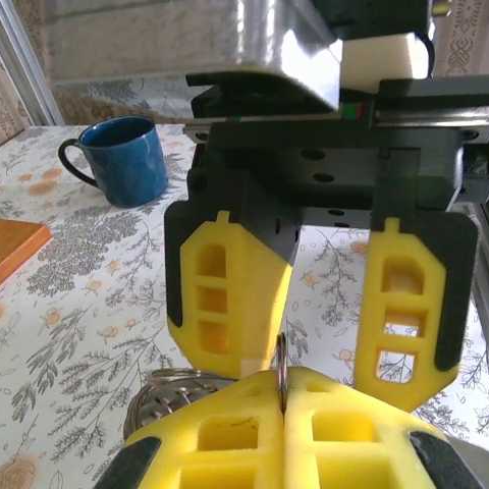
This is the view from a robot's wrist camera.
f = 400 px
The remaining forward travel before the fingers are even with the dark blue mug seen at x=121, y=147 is 0.37 meters.
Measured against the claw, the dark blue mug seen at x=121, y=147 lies left.
